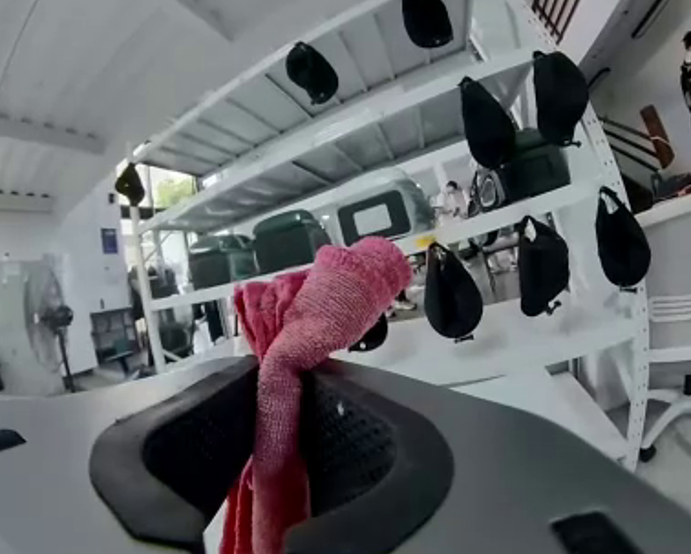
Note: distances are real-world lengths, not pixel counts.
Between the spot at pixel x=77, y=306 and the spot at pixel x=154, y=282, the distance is 1.36 meters.
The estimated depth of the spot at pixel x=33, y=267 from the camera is 2.28 meters.
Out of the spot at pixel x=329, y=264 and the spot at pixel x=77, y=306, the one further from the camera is the spot at pixel x=77, y=306.
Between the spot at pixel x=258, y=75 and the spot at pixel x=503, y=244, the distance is 2.97 meters.
